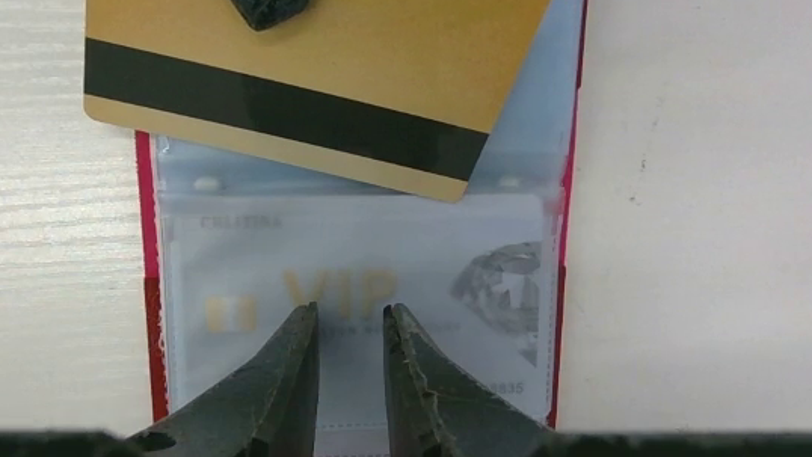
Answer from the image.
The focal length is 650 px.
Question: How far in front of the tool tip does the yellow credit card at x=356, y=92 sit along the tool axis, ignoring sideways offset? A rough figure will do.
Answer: Around 3cm to go.

